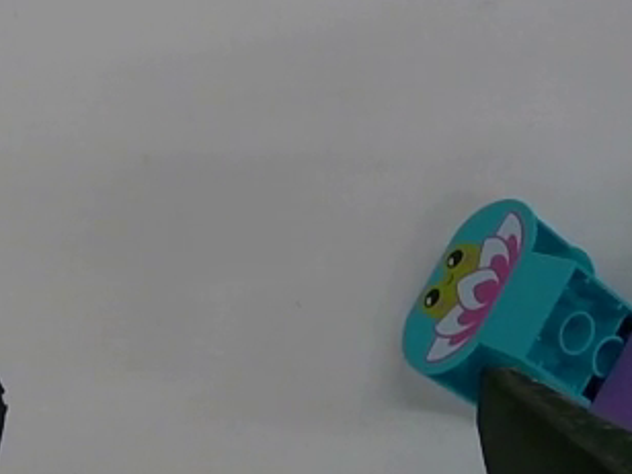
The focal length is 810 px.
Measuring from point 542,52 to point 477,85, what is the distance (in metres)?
0.026

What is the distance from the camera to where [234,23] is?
0.363 m

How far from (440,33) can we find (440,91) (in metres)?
0.025

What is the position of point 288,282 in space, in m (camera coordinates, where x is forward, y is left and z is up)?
(0.316, 0.011, -0.018)

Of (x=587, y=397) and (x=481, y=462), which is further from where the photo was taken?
(x=481, y=462)

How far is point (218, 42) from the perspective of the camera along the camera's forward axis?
1.190ft

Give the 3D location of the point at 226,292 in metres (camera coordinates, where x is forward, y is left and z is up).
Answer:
(0.323, 0.036, -0.023)

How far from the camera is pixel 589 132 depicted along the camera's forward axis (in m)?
0.299

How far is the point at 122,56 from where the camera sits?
1.238ft

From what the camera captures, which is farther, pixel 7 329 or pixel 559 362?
pixel 7 329

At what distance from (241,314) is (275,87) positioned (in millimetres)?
99

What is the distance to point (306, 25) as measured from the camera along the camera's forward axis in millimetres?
351

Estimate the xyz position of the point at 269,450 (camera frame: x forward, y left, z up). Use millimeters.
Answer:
(297, 18, -80)

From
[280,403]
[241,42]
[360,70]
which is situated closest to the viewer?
[280,403]

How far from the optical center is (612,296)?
0.768 ft

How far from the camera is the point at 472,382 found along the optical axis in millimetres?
251

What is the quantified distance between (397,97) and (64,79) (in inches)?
6.48

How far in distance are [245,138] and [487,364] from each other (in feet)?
0.495

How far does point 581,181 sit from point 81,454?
0.726 ft

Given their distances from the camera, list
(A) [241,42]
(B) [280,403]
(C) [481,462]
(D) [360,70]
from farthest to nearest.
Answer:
1. (A) [241,42]
2. (D) [360,70]
3. (B) [280,403]
4. (C) [481,462]

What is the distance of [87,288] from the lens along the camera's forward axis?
0.344m

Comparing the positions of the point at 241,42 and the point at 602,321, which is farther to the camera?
the point at 241,42

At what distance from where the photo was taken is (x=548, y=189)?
297 millimetres
